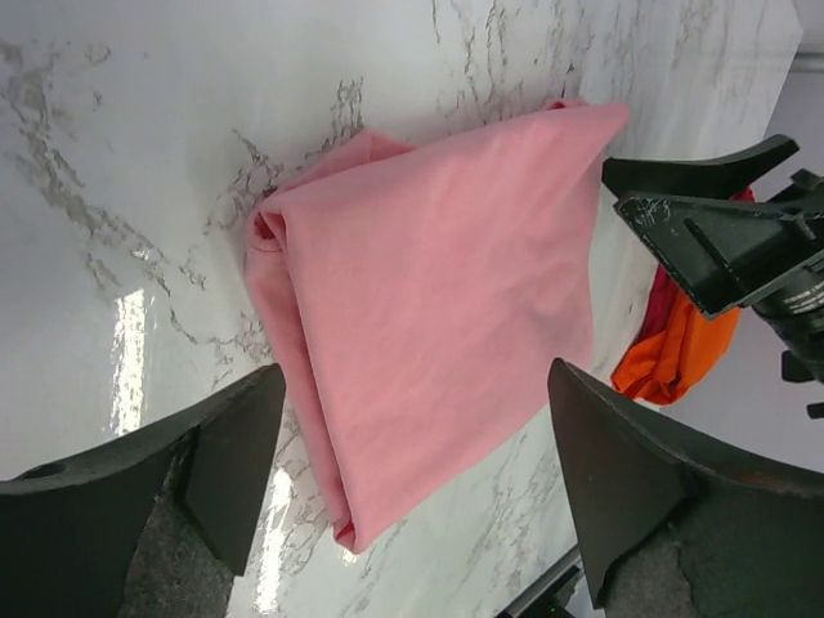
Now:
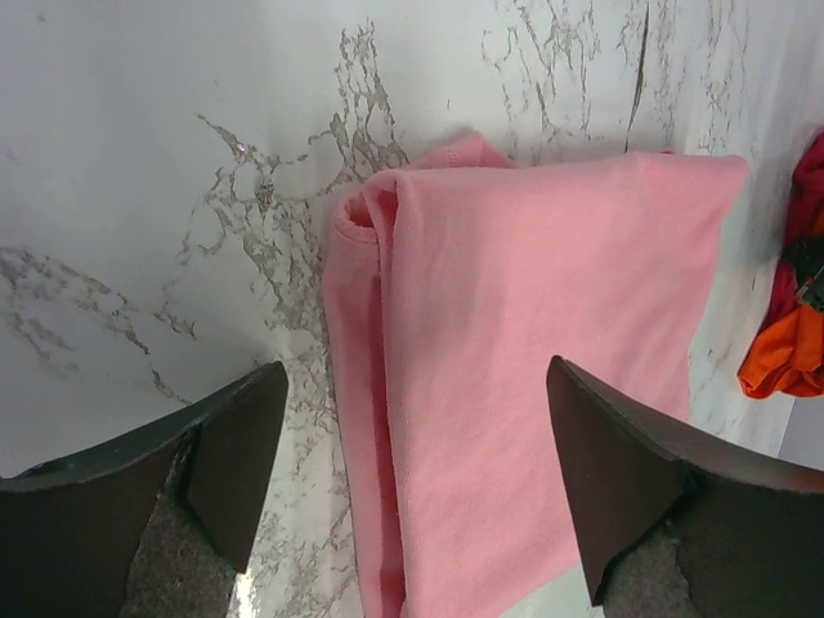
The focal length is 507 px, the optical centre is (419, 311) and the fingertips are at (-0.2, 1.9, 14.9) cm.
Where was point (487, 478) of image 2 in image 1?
[403, 405]
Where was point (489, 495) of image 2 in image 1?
[407, 417]
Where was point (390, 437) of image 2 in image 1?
[317, 387]
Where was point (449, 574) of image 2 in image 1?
[379, 478]
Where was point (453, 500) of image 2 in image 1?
[375, 426]
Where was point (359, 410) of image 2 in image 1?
[293, 366]
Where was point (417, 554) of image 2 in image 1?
[349, 468]
